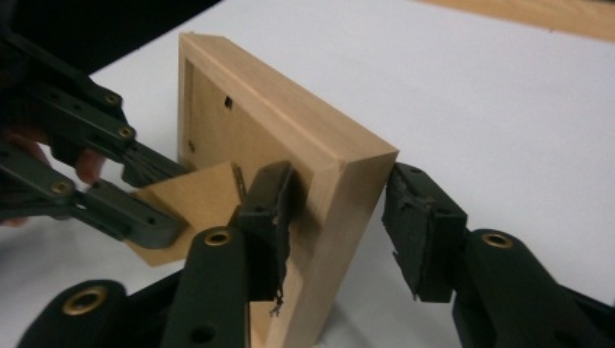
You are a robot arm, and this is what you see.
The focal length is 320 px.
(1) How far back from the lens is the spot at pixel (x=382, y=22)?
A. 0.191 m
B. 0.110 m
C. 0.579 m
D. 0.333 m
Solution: D
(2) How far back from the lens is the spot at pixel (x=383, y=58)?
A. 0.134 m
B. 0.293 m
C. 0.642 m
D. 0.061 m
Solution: B
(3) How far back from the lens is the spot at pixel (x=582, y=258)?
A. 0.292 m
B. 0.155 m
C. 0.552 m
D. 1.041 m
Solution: B
